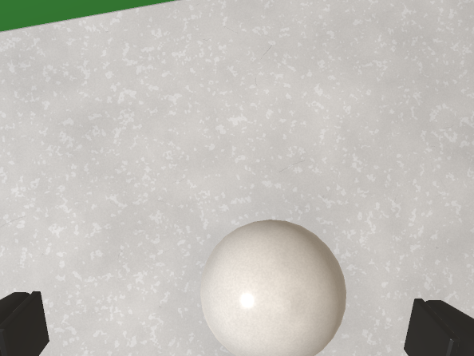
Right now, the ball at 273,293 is 4cm from the gripper tips.
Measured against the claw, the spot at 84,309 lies left.
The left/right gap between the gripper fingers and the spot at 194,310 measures 2cm left.
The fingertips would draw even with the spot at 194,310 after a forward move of 8cm.
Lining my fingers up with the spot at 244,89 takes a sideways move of 1cm right.
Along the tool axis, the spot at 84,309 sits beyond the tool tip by 8cm.
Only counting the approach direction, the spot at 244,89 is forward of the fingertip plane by 13cm.
